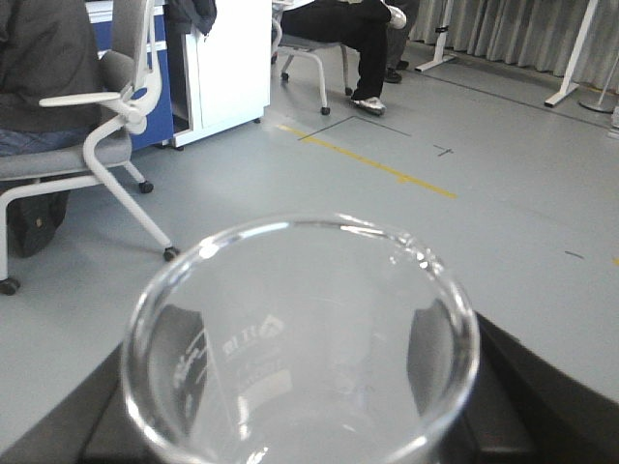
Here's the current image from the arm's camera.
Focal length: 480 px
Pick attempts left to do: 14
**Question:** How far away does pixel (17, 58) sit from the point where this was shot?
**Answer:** Maybe 1.28 m.

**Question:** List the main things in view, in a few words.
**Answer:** Clear container, dark gripper, chairs, people, cabinet, curtain, floor

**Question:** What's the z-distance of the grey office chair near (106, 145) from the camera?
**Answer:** Depth: 1.50 m.

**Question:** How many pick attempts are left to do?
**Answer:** There are 14 pick attempts left to do.

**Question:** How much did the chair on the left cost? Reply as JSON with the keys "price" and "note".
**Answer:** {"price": null, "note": "The price can't be told from the photo."}

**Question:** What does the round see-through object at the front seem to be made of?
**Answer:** Clear plastic or glass

